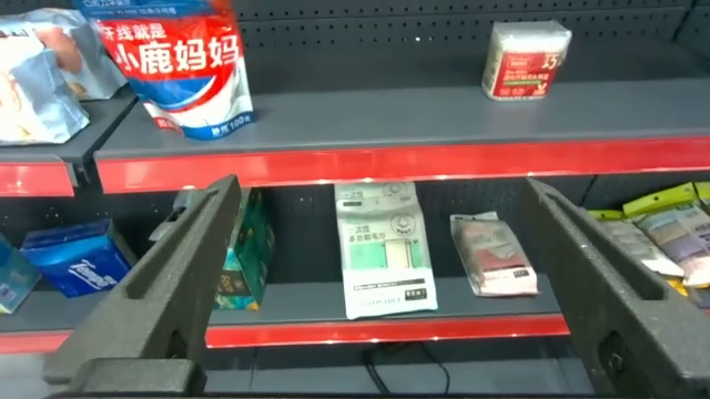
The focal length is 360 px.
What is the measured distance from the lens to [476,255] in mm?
770

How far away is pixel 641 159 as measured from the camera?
1.353 ft

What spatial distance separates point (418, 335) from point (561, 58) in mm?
530

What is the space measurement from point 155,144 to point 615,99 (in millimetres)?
575

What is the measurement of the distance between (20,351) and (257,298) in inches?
25.04

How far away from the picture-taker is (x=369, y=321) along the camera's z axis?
70.3 cm

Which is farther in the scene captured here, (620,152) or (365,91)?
(365,91)

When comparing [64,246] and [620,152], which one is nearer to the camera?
[620,152]

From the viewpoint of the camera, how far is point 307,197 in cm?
89.1

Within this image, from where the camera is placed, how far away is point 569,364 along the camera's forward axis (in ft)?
3.368

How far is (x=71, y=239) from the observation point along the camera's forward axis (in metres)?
0.781

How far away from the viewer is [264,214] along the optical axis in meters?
0.796

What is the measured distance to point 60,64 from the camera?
19.34 inches

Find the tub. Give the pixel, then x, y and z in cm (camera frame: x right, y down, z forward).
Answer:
(525, 61), at (21.6, -18.0, 45.1)

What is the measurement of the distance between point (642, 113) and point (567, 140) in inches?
4.43

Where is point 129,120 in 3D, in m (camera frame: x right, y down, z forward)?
(-0.302, -0.117, 0.494)

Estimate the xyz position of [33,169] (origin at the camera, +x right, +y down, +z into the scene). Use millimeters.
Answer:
(-388, -45, 445)

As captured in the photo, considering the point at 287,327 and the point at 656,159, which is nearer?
the point at 656,159
